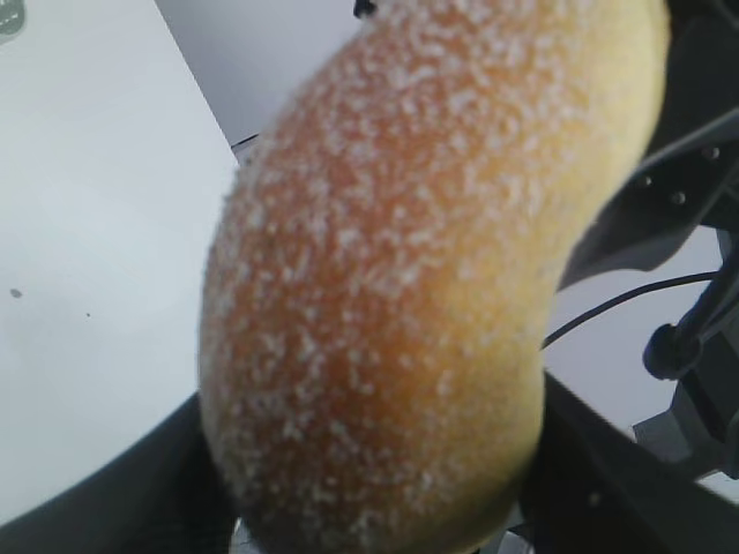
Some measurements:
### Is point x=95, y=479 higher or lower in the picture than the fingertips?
lower

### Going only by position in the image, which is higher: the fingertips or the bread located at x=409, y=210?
the bread located at x=409, y=210

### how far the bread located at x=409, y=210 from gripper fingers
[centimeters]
6.5cm

